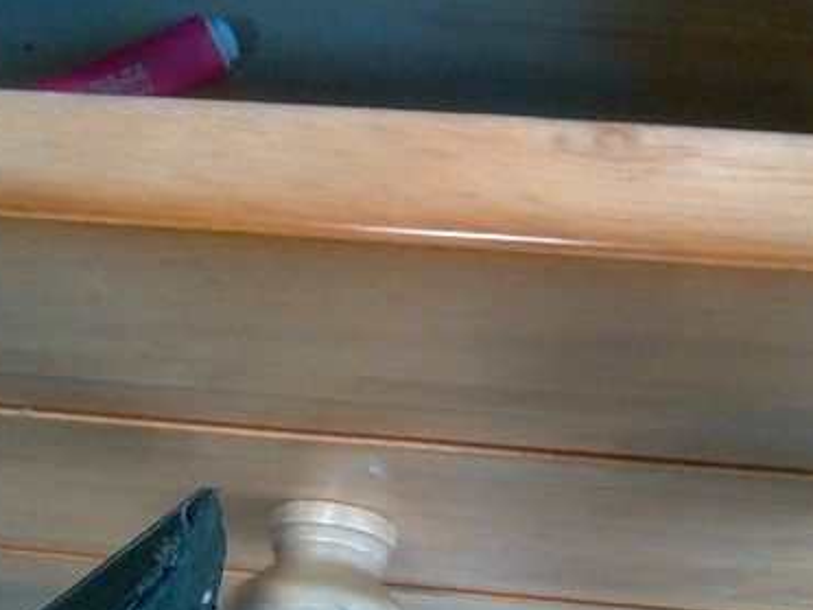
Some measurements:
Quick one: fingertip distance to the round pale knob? 3.0cm away.
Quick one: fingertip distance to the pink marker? 18.2cm away.
